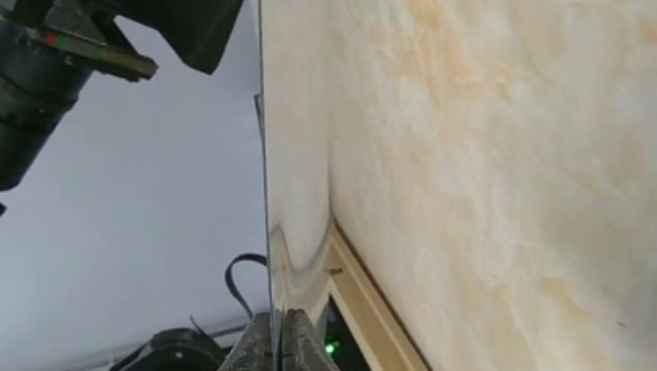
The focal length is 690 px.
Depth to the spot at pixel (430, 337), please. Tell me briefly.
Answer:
From where the picture was taken, the spot at pixel (430, 337) is about 10.3in away.
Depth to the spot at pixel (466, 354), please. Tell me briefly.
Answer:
From where the picture was taken, the spot at pixel (466, 354) is about 8.8in away.
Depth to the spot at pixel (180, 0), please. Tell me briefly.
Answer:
From where the picture was taken, the spot at pixel (180, 0) is about 15.4in away.
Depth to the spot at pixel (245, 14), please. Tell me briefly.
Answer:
From where the picture was taken, the spot at pixel (245, 14) is about 23.5in away.
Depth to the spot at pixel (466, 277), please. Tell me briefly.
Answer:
From where the picture was taken, the spot at pixel (466, 277) is about 8.2in away.
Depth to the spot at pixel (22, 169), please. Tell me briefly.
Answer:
From where the picture was taken, the spot at pixel (22, 169) is about 15.7in away.
